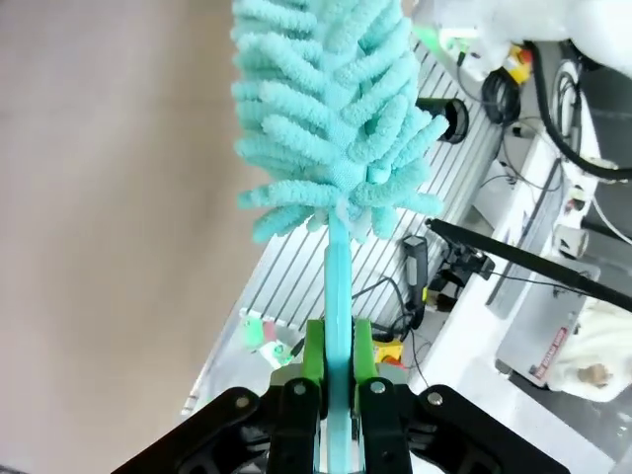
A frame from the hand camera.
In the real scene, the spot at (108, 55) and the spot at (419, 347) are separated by 31 in, point to point.
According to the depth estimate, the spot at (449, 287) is 31 in from the camera.
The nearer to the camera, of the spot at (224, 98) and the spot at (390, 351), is the spot at (224, 98).
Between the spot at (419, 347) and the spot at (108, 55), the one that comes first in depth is the spot at (108, 55).
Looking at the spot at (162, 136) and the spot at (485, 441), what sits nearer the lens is the spot at (485, 441).
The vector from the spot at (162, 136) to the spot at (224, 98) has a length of 3 in.
